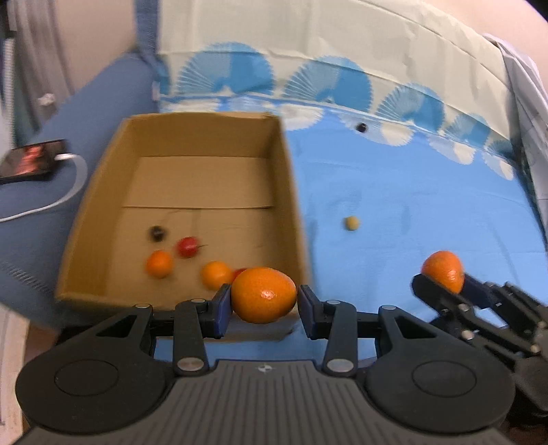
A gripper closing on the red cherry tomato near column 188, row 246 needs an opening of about 1.4 in.
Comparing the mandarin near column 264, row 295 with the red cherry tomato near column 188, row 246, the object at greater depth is the red cherry tomato.
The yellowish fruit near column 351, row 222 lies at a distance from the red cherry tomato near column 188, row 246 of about 11.2 in.
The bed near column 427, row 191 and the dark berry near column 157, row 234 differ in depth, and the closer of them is the dark berry.
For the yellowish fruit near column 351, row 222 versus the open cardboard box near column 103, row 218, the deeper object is the yellowish fruit.
